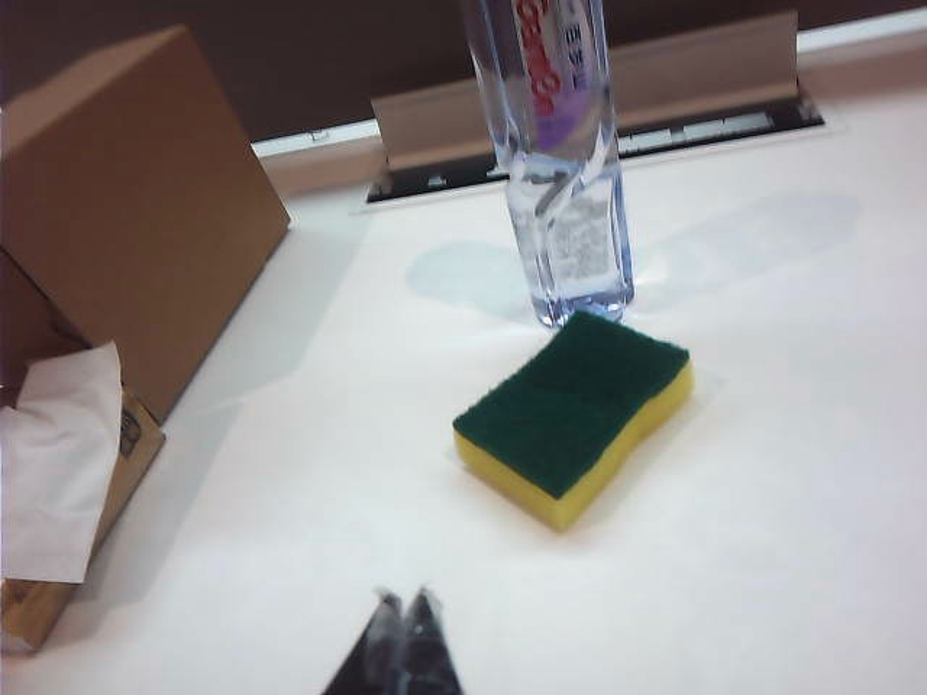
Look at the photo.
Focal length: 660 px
width of the sponge? In millimeters, please.
67 mm
dist the bottle seen at (539, 51) to the cardboard box seen at (142, 216)? In millimeters, please.
275 mm
What's the physical length of the sponge? In millimeters, please.
106 mm
Report the depth value at the bottle. In millimeters, please.
282 mm
